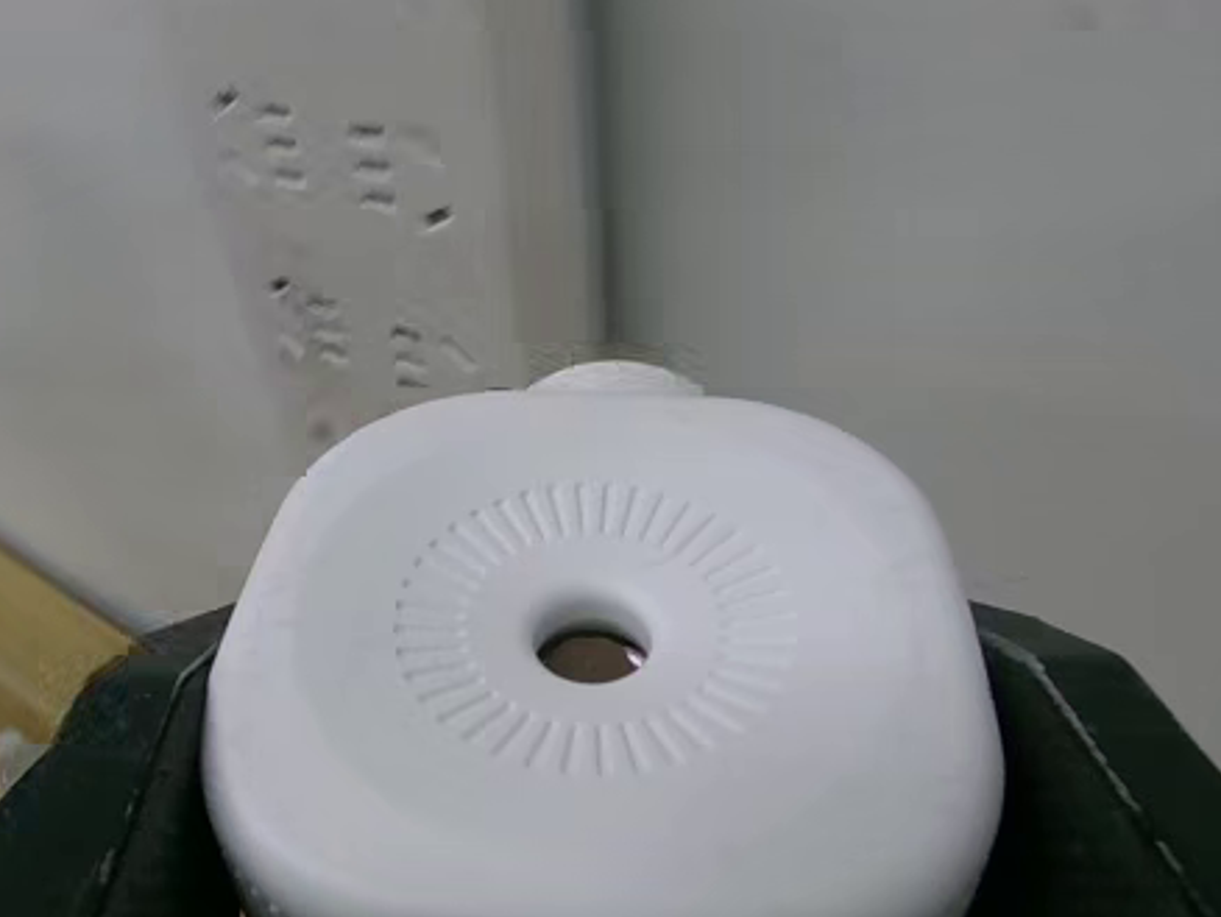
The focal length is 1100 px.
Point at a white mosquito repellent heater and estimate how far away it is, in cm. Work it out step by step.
Pixel: (606, 742)
Endpoints: (219, 662), (965, 900)
Size in pixels = sqrt((965 - 219)**2 + (900 - 662)**2) = 783 px
Real size ~ 5.2 cm
Depth = focal length * real size / size in pixels = 1100 * 5.2 / 783 = 7.3 cm
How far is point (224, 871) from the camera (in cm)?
7.9
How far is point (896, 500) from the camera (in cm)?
8.9
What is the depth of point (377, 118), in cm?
19.9
